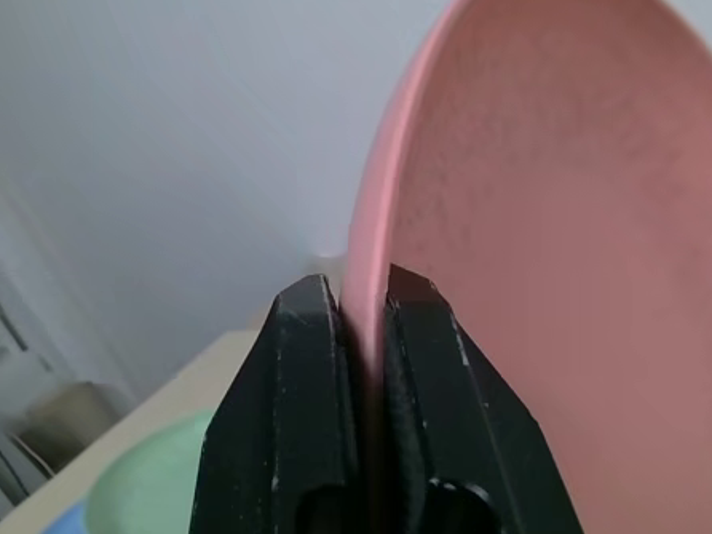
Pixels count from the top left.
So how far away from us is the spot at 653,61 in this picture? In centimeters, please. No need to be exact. Close to 18 cm.
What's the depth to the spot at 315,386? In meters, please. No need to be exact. The camera is 0.07 m from the spot at 315,386.
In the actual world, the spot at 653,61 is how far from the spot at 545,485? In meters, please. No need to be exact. About 0.15 m apart.
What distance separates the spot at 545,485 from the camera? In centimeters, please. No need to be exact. Its depth is about 6 cm.
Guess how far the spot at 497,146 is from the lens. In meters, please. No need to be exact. Around 0.14 m.
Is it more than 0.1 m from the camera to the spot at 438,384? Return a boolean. false
